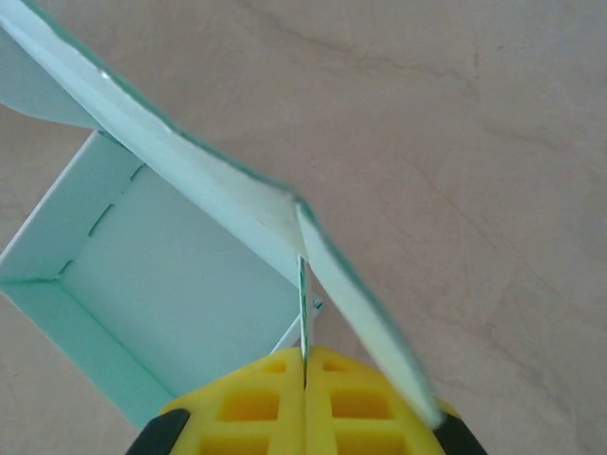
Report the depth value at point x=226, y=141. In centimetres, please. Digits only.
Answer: 23.7
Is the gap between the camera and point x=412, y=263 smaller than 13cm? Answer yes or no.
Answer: No
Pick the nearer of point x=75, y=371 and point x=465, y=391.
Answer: point x=465, y=391
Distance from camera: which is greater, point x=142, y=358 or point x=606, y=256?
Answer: point x=142, y=358
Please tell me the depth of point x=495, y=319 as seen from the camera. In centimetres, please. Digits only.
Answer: 19.6
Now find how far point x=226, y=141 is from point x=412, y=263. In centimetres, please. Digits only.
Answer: 13.6
